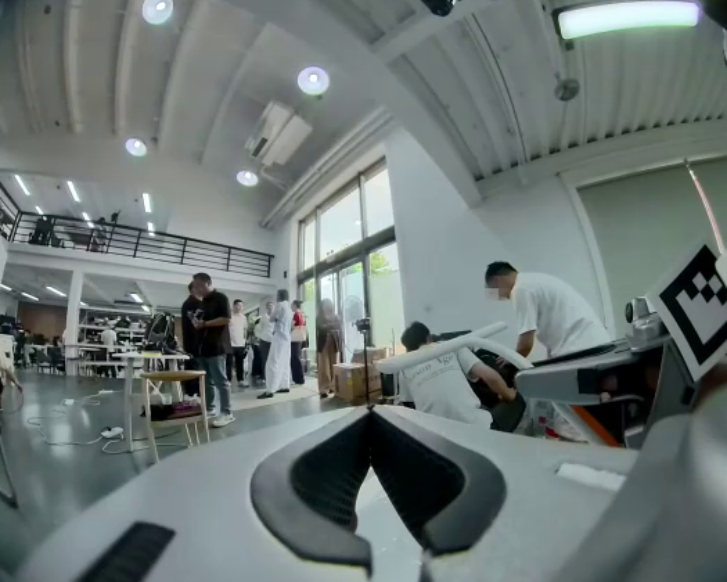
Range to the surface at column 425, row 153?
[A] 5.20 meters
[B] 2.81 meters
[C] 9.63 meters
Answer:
[B] 2.81 meters
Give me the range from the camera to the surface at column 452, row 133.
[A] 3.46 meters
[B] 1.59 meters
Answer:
[B] 1.59 meters
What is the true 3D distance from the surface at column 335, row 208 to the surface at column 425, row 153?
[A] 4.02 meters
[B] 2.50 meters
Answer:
[B] 2.50 meters
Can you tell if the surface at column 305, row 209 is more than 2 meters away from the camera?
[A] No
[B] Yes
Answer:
[B] Yes
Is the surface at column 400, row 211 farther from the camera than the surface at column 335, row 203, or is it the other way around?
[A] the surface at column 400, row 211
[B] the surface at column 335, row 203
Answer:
[B] the surface at column 335, row 203
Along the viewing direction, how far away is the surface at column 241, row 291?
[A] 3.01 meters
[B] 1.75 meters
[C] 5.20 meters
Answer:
[C] 5.20 meters
